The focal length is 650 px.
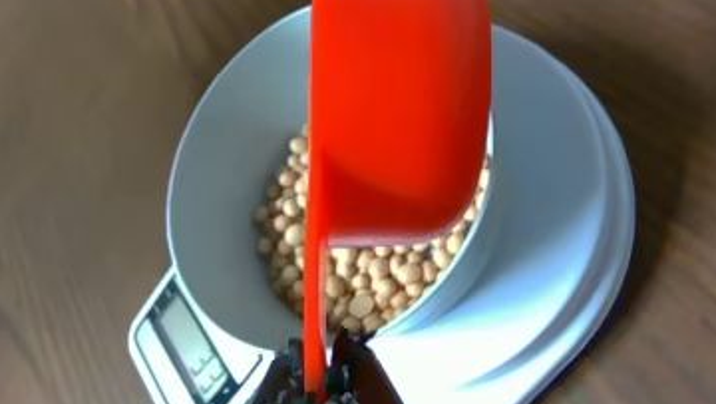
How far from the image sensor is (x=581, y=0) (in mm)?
269

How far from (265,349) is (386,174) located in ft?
0.362

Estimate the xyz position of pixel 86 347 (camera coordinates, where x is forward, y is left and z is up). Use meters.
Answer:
(0.345, 0.148, -0.079)

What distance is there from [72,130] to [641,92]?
0.341 meters

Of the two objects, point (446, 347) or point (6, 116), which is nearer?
point (446, 347)

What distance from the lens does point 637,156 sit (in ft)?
0.785

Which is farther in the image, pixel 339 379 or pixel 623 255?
pixel 623 255

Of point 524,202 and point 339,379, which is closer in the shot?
point 339,379

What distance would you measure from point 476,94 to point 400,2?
17 millimetres

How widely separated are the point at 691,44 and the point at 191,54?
0.262 m

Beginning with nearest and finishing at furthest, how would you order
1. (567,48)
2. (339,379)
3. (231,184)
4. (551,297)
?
(339,379)
(551,297)
(231,184)
(567,48)

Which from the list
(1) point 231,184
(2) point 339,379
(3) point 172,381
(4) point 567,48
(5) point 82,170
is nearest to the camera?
(2) point 339,379

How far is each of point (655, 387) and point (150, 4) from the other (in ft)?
1.190

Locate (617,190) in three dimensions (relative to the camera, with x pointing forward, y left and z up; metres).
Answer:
(0.213, -0.082, 0.004)

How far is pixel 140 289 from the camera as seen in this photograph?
0.338 metres

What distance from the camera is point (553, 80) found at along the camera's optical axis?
0.726 feet

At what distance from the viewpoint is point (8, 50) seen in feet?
1.625

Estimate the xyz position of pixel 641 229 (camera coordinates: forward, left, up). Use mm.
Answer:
(232, -97, -9)

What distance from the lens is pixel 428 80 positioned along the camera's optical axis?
0.093 m

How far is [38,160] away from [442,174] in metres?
0.402

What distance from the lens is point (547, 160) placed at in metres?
0.213

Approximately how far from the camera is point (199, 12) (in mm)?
387

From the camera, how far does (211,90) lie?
23.2cm
